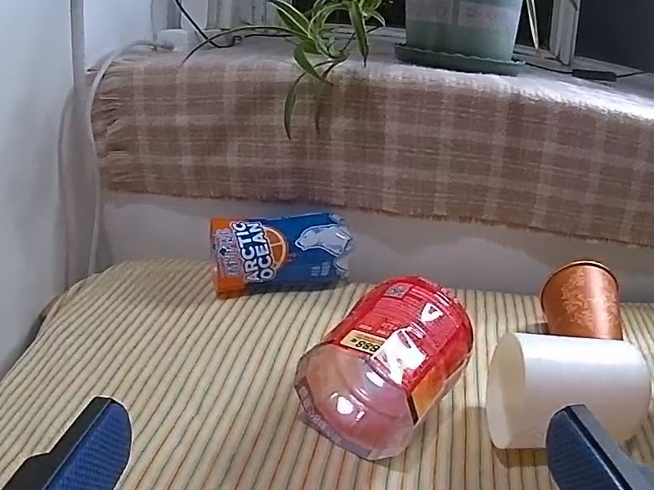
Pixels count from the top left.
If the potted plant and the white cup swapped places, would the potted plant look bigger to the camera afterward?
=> yes
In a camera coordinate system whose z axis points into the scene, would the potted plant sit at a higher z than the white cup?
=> yes
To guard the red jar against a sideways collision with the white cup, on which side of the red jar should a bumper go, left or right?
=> right
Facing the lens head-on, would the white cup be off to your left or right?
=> left
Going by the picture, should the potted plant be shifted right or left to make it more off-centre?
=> right
